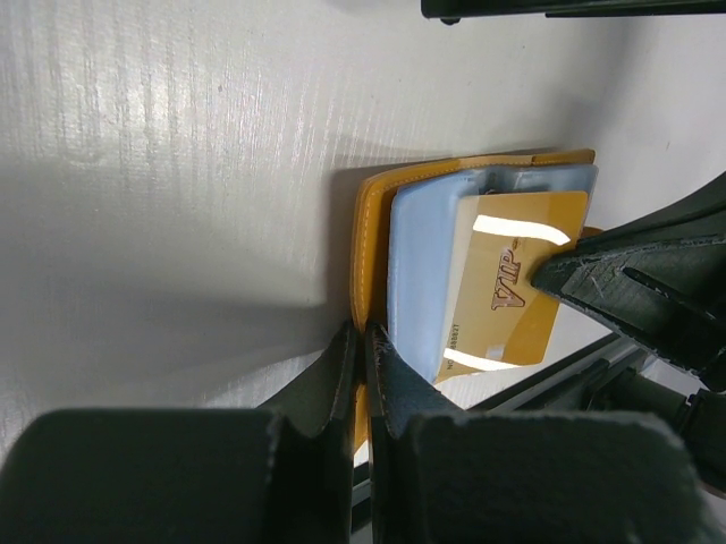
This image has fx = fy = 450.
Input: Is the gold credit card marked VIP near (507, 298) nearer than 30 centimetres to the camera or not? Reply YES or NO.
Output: YES
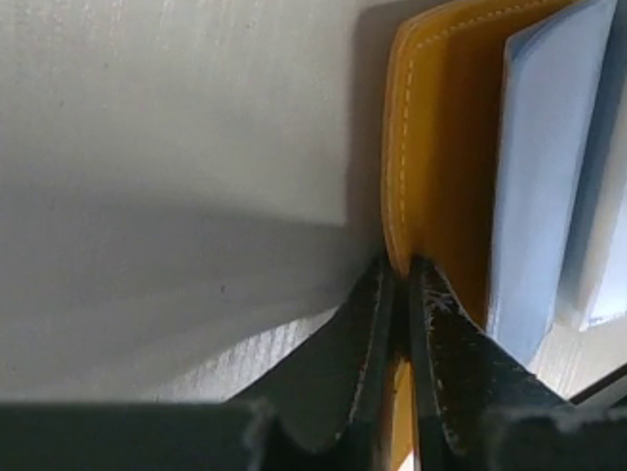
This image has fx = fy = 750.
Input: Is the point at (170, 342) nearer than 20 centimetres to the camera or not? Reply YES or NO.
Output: YES
